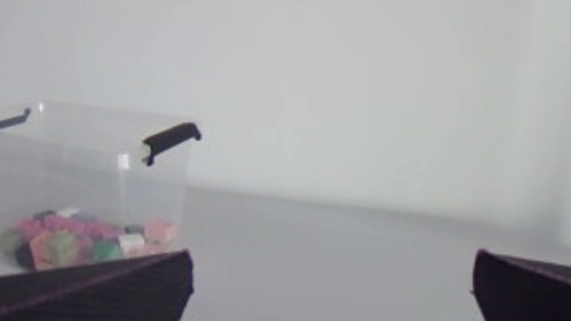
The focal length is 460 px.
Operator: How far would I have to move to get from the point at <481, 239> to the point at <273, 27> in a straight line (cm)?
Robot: Around 50.6 centimetres
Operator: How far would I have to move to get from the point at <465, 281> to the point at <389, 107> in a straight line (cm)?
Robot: Around 33.5 centimetres
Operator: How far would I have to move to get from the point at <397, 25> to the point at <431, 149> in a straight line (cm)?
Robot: Around 22.6 centimetres
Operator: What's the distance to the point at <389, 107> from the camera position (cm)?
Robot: Around 76.8 centimetres
